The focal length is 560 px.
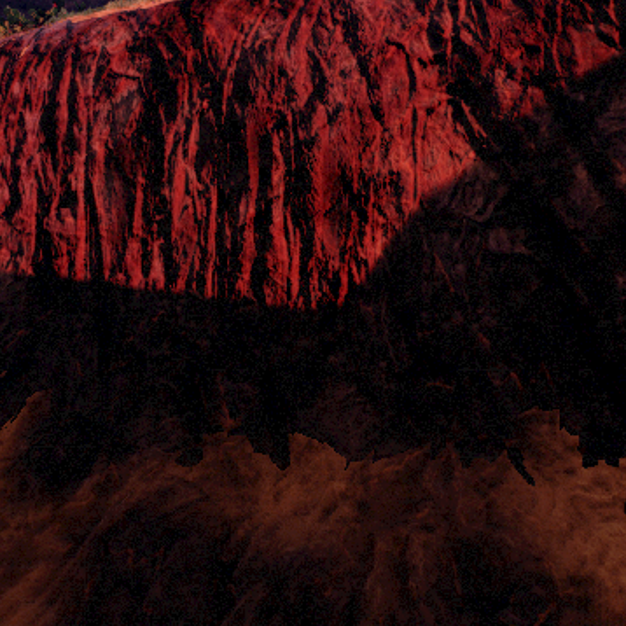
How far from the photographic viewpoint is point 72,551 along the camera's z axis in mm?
4099

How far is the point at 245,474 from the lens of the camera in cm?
451

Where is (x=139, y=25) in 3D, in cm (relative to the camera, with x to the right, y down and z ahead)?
(-210, -351, 655)

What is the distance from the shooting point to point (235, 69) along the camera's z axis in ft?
19.1

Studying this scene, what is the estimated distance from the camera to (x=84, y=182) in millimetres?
6221

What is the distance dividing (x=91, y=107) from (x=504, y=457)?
18.4 feet

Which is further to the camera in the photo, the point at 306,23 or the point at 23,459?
the point at 306,23

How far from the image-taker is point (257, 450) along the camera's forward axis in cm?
468

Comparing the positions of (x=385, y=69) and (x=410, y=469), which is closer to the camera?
(x=410, y=469)

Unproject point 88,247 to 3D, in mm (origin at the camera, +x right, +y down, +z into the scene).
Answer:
(-2472, -758, 6212)

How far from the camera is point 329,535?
12.6 feet

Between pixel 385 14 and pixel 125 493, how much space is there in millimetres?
5164

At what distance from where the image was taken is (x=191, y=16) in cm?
649

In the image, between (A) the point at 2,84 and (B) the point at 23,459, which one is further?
(A) the point at 2,84

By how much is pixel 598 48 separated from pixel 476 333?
2.94 metres

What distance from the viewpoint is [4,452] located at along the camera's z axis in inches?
207

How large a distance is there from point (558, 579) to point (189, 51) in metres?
6.00

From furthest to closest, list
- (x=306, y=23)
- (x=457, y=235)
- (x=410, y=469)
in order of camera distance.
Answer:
(x=306, y=23)
(x=457, y=235)
(x=410, y=469)

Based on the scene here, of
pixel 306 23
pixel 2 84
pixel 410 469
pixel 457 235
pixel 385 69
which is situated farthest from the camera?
pixel 2 84

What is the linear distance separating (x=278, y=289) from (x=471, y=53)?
2988mm

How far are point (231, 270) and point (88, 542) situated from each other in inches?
106

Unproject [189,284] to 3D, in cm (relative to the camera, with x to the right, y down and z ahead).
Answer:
(-127, -33, 582)

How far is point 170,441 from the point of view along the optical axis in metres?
4.92
